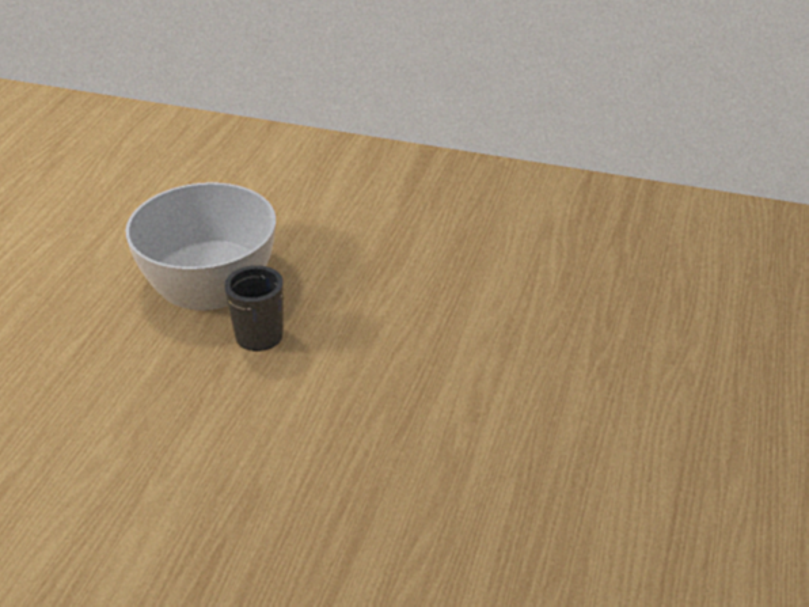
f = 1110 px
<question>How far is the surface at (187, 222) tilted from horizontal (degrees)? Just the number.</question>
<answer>70</answer>
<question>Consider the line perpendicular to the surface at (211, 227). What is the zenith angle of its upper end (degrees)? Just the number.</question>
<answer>67</answer>
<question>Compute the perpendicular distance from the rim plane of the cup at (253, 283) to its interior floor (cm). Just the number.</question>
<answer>5.1</answer>
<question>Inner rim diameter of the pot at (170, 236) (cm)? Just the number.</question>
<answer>12.1</answer>
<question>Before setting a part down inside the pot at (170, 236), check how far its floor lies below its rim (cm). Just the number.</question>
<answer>5.1</answer>
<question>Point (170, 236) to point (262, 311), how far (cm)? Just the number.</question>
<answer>16.7</answer>
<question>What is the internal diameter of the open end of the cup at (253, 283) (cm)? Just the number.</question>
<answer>3.8</answer>
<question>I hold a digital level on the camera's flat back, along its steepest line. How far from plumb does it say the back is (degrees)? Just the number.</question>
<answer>39</answer>
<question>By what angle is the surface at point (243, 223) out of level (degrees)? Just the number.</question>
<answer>70</answer>
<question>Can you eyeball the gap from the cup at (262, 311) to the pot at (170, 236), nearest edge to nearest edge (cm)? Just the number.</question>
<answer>0.7</answer>
